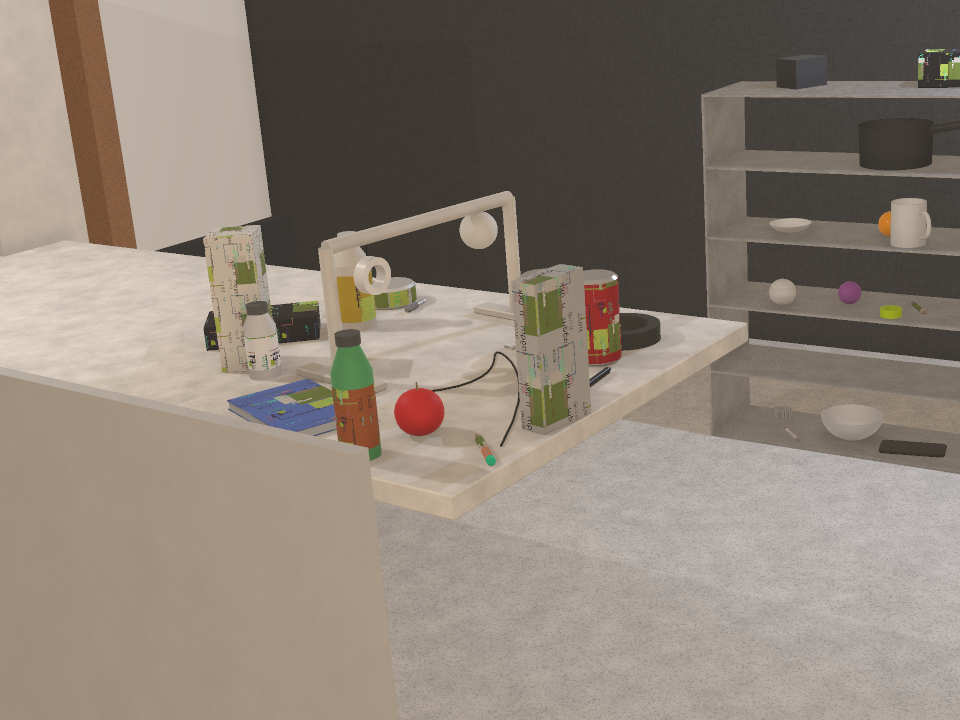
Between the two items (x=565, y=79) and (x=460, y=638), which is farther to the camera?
(x=565, y=79)

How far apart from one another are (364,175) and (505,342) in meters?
3.196

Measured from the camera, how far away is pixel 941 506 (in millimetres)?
3101

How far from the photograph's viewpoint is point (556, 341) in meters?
1.626

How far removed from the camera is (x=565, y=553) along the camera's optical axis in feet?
9.916

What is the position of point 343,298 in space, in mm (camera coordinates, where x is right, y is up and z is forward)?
(-210, 95, 2106)

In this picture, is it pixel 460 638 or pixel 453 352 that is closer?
pixel 453 352

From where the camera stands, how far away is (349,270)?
209.0 centimetres

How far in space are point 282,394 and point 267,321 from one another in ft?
0.459

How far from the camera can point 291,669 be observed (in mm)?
1499

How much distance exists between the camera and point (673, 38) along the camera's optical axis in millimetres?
4234

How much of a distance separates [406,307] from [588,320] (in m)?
0.441

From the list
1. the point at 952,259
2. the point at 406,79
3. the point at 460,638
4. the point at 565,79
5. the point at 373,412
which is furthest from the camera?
the point at 406,79

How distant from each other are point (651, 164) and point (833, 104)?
0.637 metres

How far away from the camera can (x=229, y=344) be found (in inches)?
77.18

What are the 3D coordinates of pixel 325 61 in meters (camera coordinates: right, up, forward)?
(-0.570, 1.101, 5.043)

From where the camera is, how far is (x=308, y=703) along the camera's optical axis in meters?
1.498
